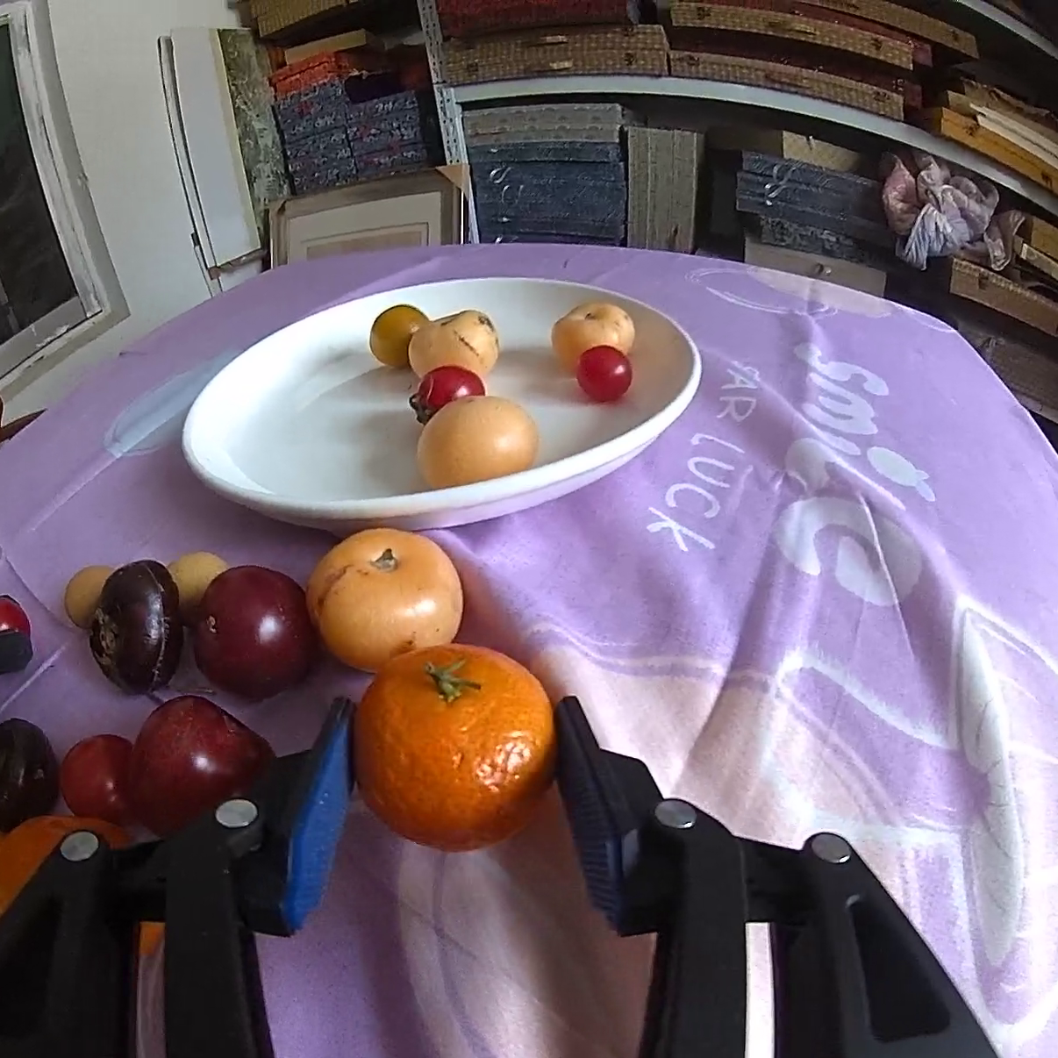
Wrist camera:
[INFO] line length the orange-yellow fruit located at x=452, y=726 to the white oval plate located at x=306, y=433 (mm): 212
[INFO] the orange-yellow fruit located at x=452, y=726 - width (mm): 40
